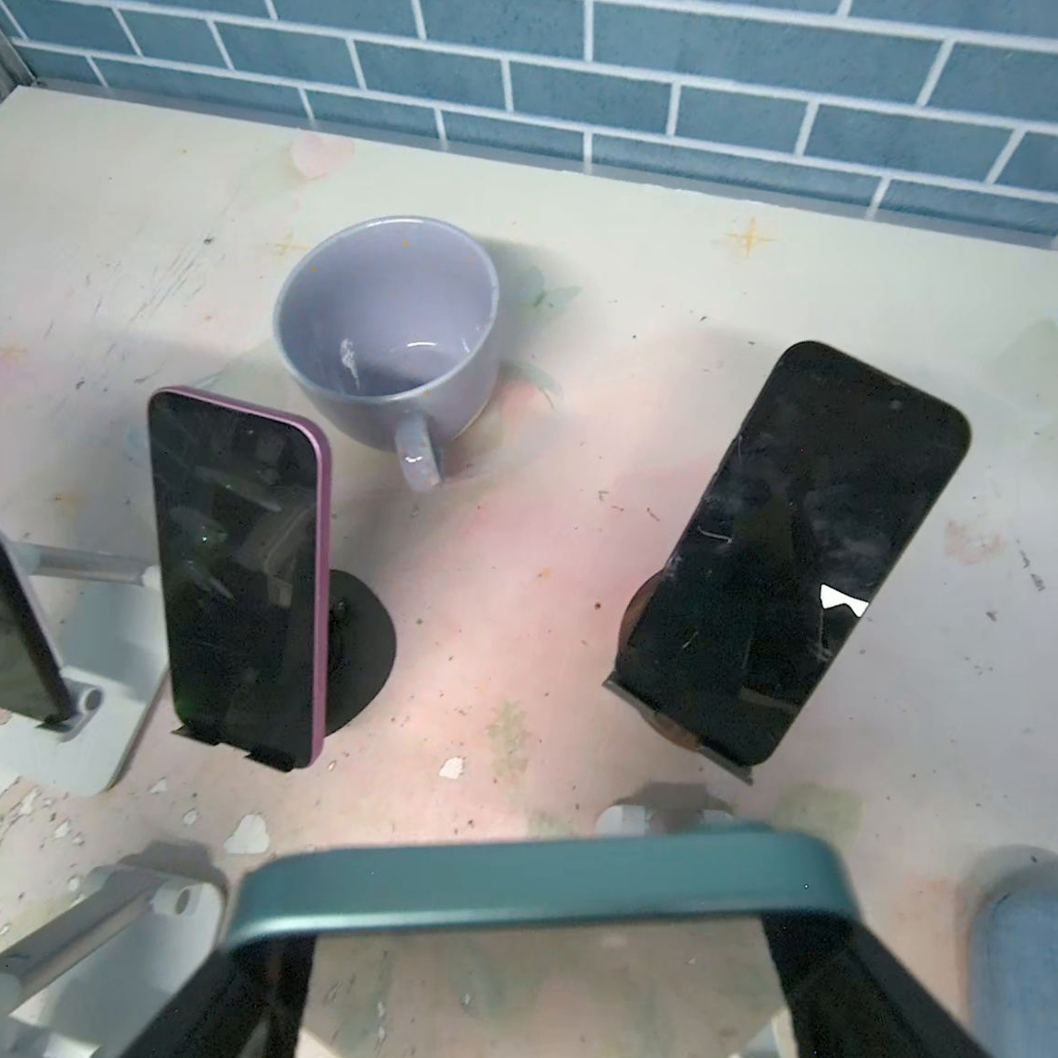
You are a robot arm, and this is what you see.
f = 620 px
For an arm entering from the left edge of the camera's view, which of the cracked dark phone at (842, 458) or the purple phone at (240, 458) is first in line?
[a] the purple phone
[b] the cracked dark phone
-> a
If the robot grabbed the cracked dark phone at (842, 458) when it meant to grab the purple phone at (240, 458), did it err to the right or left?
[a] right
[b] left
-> a
